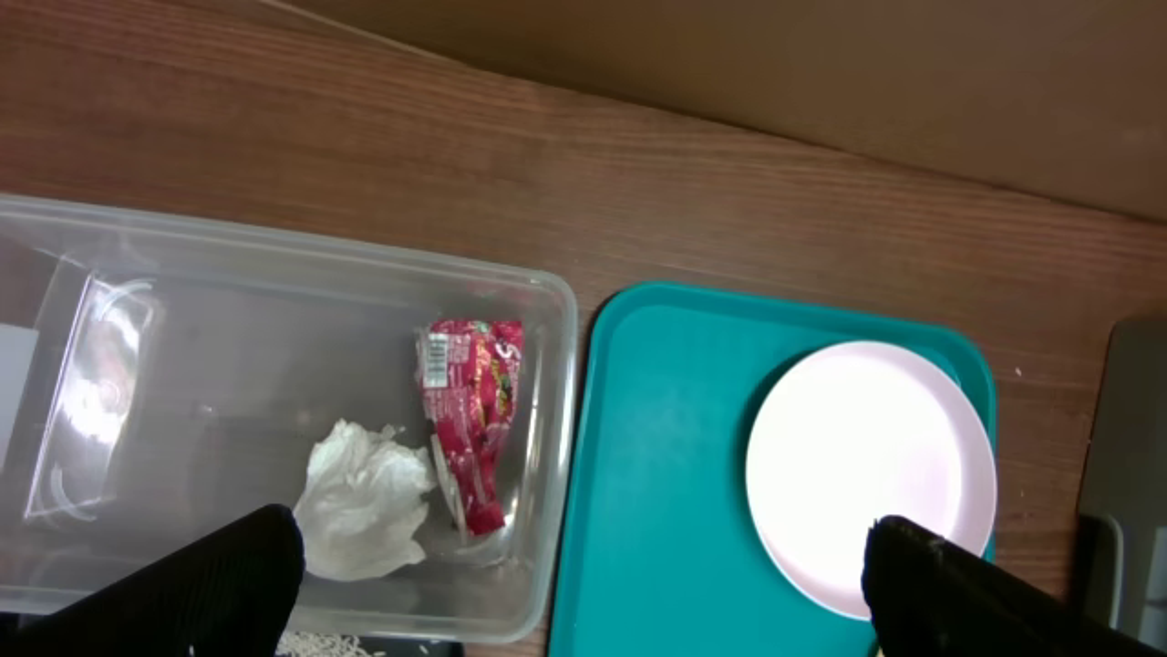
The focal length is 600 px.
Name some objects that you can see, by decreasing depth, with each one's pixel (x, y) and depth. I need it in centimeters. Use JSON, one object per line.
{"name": "pink plate", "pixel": [854, 435], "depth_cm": 43.0}
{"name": "teal tray", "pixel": [662, 553], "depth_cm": 40.1}
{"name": "clear plastic bin", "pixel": [185, 376], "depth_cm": 37.8}
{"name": "red snack wrapper", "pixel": [467, 371], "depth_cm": 37.8}
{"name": "crumpled white tissue", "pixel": [358, 513], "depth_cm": 33.1}

